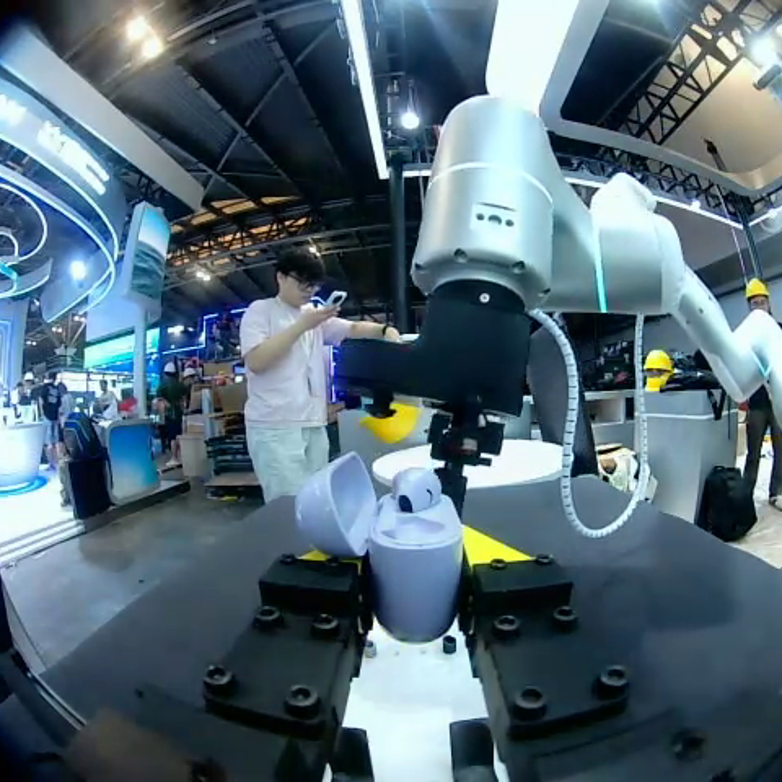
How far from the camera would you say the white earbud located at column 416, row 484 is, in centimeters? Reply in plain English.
Seen from the camera, the white earbud located at column 416, row 484 lies at a depth of 10 centimeters.
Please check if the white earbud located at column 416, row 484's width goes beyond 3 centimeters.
no
